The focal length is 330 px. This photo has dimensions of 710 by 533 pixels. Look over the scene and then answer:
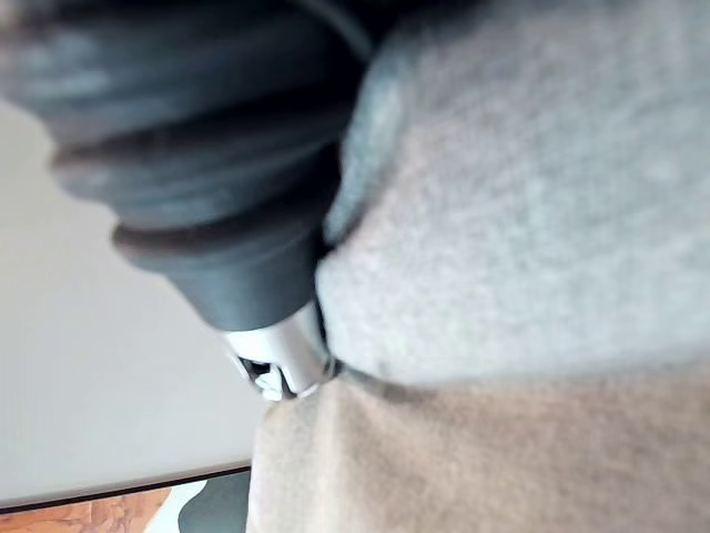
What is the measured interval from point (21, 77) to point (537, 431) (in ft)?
0.332

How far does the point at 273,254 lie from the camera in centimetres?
7.1

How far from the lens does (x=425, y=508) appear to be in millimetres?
73

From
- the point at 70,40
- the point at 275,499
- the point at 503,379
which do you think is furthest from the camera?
the point at 275,499

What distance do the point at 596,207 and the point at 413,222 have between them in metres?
0.029

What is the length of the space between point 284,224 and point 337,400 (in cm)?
5.6

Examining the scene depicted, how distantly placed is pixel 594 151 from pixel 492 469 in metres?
0.059

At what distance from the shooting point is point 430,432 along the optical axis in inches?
3.03

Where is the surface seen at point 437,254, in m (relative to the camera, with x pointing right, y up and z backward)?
(0.018, 0.005, -0.065)

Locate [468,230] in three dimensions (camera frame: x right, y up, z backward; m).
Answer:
(0.022, 0.009, -0.061)

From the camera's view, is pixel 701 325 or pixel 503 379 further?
pixel 503 379

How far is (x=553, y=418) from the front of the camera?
0.199 ft

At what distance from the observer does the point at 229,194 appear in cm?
6.1

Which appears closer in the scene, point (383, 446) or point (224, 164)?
point (224, 164)

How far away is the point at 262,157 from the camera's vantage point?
5.9cm

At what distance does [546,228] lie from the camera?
0.055 metres

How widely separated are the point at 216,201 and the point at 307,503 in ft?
0.289

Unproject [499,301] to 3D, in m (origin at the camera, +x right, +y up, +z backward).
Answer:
(0.028, -0.004, -0.062)

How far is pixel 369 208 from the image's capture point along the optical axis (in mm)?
70

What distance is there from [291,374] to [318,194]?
0.053 m

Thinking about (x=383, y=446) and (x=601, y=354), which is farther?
(x=383, y=446)

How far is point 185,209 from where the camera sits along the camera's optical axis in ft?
0.201

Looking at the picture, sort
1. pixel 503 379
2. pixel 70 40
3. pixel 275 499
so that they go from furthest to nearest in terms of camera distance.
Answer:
pixel 275 499, pixel 503 379, pixel 70 40
